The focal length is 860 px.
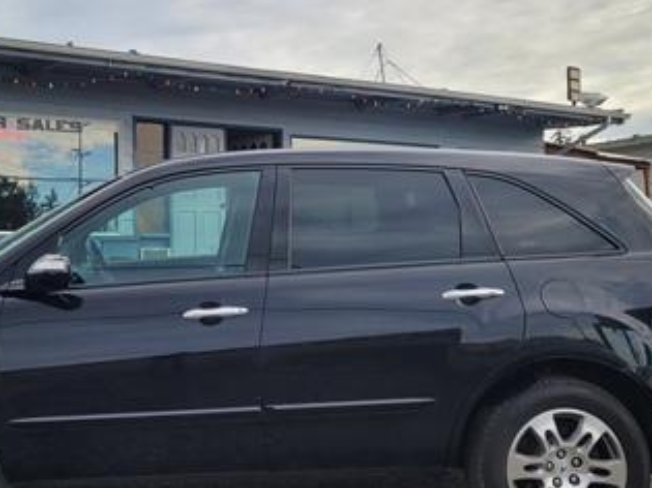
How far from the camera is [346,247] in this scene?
3872 mm

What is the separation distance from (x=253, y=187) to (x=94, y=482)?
4.69 feet

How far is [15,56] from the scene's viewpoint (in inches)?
370

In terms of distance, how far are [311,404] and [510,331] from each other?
2.94 ft

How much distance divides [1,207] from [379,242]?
24.3 feet

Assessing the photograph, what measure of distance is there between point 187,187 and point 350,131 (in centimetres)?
948

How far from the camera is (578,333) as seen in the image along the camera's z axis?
152 inches

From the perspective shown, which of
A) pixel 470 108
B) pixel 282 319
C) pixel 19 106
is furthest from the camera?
pixel 470 108

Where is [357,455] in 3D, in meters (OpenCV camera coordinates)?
(0.12, 0.88, 3.75)

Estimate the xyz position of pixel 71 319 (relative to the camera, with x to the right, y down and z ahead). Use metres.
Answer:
(-1.05, 0.31, 3.52)

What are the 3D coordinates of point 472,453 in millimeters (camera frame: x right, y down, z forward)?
(609, 877, 3830)

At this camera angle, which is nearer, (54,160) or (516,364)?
(516,364)

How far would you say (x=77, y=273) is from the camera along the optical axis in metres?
3.62

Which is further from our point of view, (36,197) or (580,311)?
(36,197)

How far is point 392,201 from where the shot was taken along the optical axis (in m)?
3.98

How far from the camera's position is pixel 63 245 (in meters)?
3.63

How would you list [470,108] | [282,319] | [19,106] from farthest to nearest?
[470,108], [19,106], [282,319]

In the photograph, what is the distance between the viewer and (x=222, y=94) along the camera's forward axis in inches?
465

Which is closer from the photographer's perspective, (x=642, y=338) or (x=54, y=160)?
(x=642, y=338)

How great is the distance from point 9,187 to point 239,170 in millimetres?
7091

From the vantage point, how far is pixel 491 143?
1500 cm

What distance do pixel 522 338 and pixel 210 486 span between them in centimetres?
182

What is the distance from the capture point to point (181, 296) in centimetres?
361
